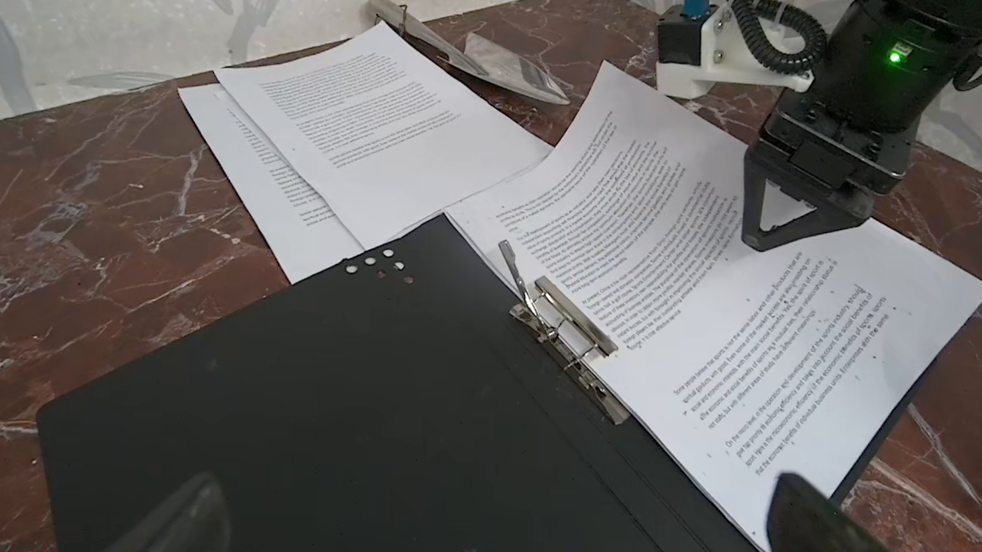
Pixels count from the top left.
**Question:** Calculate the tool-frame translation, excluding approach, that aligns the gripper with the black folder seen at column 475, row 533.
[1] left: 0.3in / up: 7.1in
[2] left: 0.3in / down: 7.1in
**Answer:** [2]

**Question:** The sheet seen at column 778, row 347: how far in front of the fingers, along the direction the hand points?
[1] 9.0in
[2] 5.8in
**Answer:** [1]

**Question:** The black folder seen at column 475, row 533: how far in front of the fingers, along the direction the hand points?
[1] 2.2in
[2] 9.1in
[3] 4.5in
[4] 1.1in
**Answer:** [3]

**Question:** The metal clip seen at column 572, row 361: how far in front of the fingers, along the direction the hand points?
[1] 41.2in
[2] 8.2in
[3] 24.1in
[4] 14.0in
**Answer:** [2]

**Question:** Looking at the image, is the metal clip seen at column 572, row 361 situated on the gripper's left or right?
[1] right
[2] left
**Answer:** [1]

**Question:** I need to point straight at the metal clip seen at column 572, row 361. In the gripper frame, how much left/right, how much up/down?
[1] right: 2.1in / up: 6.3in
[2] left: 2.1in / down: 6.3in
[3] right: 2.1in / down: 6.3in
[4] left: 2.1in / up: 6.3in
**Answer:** [3]

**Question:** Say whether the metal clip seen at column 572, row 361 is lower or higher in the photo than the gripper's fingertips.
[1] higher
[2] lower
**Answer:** [1]

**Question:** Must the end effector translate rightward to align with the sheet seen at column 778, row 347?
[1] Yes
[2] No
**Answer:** [1]

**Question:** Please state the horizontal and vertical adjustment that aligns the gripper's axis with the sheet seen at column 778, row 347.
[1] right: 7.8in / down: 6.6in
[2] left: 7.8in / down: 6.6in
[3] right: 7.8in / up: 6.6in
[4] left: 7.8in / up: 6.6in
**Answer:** [1]

